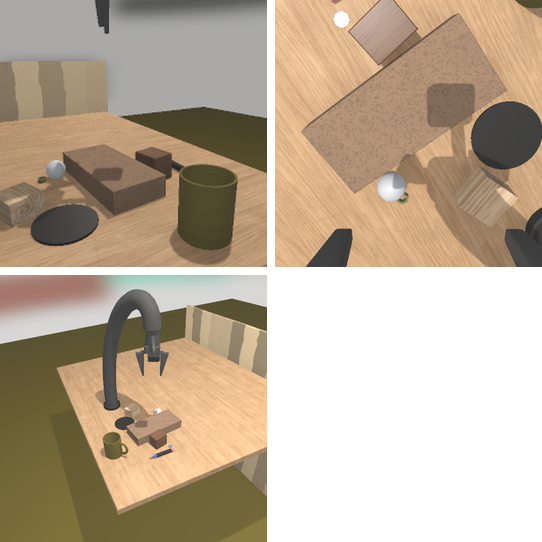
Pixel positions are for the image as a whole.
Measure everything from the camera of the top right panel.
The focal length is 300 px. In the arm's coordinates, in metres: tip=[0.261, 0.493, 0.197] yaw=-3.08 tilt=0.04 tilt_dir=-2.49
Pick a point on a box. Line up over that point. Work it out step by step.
Box: pixel (406, 105)
Going straight down, the gripper lands at: (404, 107)
Gap right in the image ≈ 0.002 m
Gap up in the image ≈ 0.003 m
Image right, in the arm's axes = (cos(yaw), sin(yaw)) = (cos(-3.08), sin(-3.08)) = (-0.998, -0.062)
Image up, in the arm's axes = (-sin(yaw), cos(yaw)) = (0.062, -0.998)
Move = gap right · image right + gap up · image up = 0.002 · (-0.998, -0.062) + 0.003 · (0.062, -0.998) = (-0.002, -0.003) m
Target = tip + move = (0.261, 0.493) + (-0.002, -0.003) = (0.259, 0.490) m
Length of the move = √((-0.002)² + (-0.003)²) = 0.004 m
Lined up to begin with (within 0.02 m)? 0.004 < 0.02, so yes
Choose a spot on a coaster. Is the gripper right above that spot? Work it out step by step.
Coaster: pixel (506, 134)
Going straight down, the gripper lands at: (404, 107)
Gap right in the image ≈ 0.142 m
Gap up in the image ≈ -0.050 m
Image right, in the arm's axes = (cos(yaw), sin(yaw)) = (cos(-3.08), sin(-3.08)) = (-0.998, -0.062)
Image up, in the arm's axes = (-sin(yaw), cos(yaw)) = (0.062, -0.998)
Move = gap right · image right + gap up · image up = 0.142 · (-0.998, -0.062) + (-0.050) · (0.062, -0.998) = (-0.145, 0.041) m
Target = tip + move = (0.261, 0.493) + (-0.145, 0.041) = (0.116, 0.534) m
Length of the move = √((-0.145)² + 0.041²) = 0.151 m
Lined up (within 0.02 m)? 0.151 ≥ 0.02, so no
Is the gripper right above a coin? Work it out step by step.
Coin: pixel (341, 19)
Going straight down, the gripper lands at: (404, 107)
Gap right in the image ≈ -0.075 m
Gap up in the image ≈ 0.103 m
Image right, in the arm's axes = (cos(yaw), sin(yaw)) = (cos(-3.08), sin(-3.08)) = (-0.998, -0.062)
Image up, in the arm's axes = (-sin(yaw), cos(yaw)) = (0.062, -0.998)
Move = gap right · image right + gap up · image up = -0.075 · (-0.998, -0.062) + 0.103 · (0.062, -0.998) = (0.081, -0.098) m
Target = tip + move = (0.261, 0.493) + (0.081, -0.098) = (0.342, 0.395) m
Length of the move = √(0.081² + (-0.098)²) = 0.127 m
Lined up (within 0.02 m)? 0.127 ≥ 0.02, so no
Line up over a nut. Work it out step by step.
Nut: pixel (404, 200)
Going straight down, the gripper lands at: (404, 107)
Gap right in the image ≈ 0.001 m
Gap up in the image ≈ -0.147 m
Image right, in the arm's axes = (cos(yaw), sin(yaw)) = (cos(-3.08), sin(-3.08)) = (-0.998, -0.062)
Image up, in the arm's axes = (-sin(yaw), cos(yaw)) = (0.062, -0.998)
Move = gap right · image right + gap up · image up = 0.001 · (-0.998, -0.062) + (-0.147) · (0.062, -0.998) = (-0.010, 0.147) m
Target = tip + move = (0.261, 0.493) + (-0.010, 0.147) = (0.251, 0.640) m
Length of the move = √((-0.010)² + 0.147²) = 0.147 m
Lined up to begin with (within 0.02 m)? 0.147 ≥ 0.02, so no
